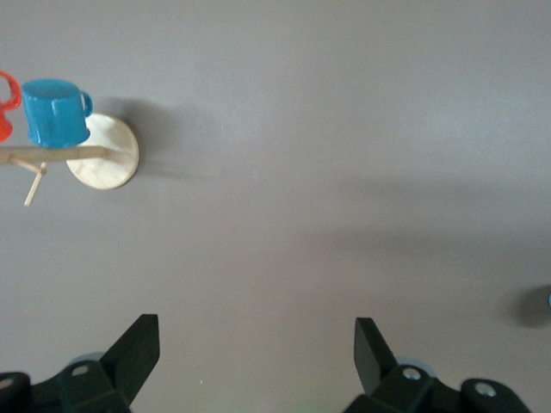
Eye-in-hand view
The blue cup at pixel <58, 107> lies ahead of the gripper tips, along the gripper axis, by 28 centimetres.
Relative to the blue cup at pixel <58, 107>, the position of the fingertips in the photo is lower.
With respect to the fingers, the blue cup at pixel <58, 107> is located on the left.
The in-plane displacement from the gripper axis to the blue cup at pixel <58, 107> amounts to 27 centimetres to the left and 17 centimetres up.
